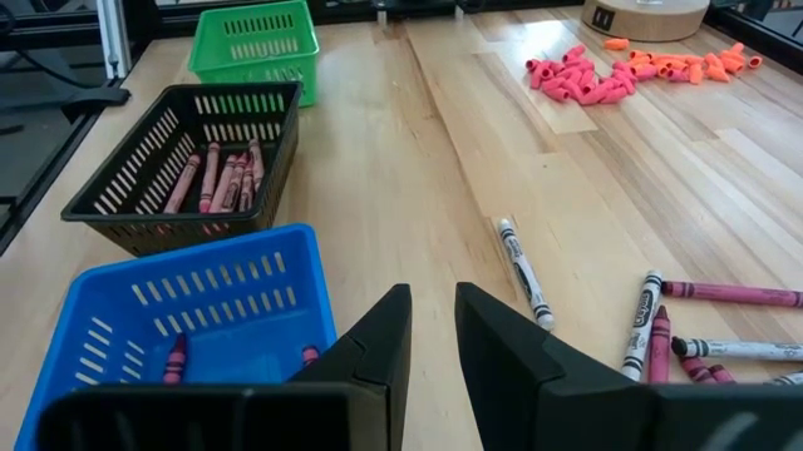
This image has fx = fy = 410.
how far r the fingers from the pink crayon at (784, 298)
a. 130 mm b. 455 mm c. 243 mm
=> c
